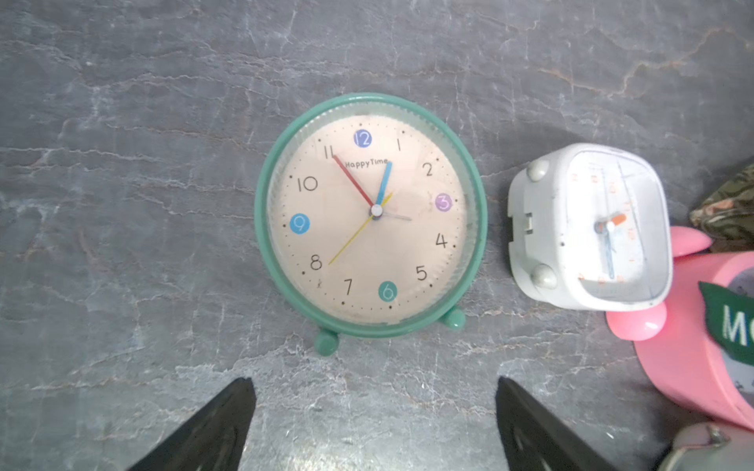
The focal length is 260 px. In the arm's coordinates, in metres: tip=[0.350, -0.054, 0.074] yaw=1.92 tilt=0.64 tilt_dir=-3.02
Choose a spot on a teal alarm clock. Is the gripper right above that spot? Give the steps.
Teal alarm clock: at (371, 214)
Where the gripper would land: (356, 342)
Gap right in the image ≈ 0.005 m
Gap up in the image ≈ 0.069 m
Image right, in the arm's axes = (cos(yaw), sin(yaw)) = (cos(1.92), sin(1.92)) = (-0.342, 0.940)
Image up, in the arm's axes = (-sin(yaw), cos(yaw)) = (-0.940, -0.342)
Move = gap right × image right + gap up × image up = 0.005 × (-0.342, 0.940) + 0.069 × (-0.940, -0.342) = (-0.067, -0.019) m
Target = tip + move = (0.350, -0.054) + (-0.067, -0.019) = (0.283, -0.073) m
Length of the move = √((-0.067)² + (-0.019)²) = 0.070 m
Lined up (within 0.02 m)? 0.070 ≥ 0.02, so no
